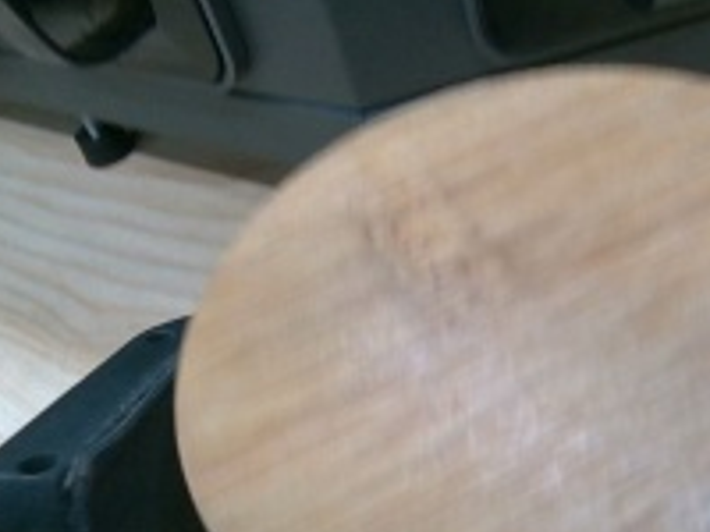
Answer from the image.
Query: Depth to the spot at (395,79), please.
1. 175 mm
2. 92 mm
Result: 1
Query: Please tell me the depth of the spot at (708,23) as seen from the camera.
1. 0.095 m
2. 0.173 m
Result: 2
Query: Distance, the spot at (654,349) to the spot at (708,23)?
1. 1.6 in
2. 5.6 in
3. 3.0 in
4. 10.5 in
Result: 2
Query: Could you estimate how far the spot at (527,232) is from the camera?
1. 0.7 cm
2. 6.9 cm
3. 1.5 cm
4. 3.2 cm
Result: 2
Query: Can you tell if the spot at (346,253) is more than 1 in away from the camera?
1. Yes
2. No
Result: 1
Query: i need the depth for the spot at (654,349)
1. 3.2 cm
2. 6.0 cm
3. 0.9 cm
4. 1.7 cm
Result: 2
